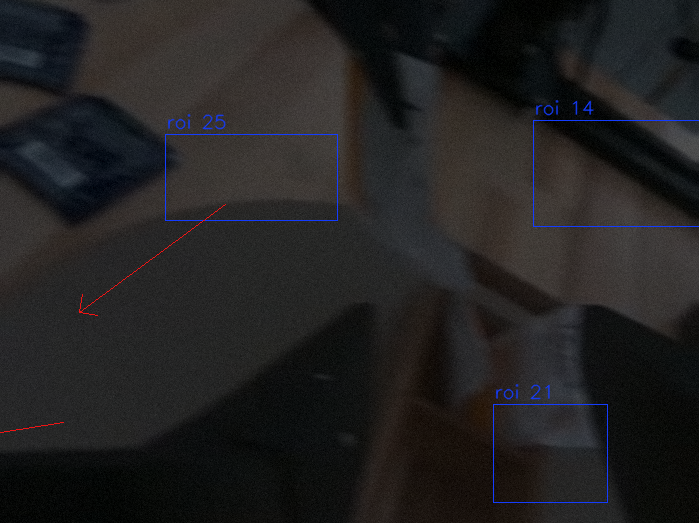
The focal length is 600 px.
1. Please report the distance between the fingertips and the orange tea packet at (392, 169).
69 mm
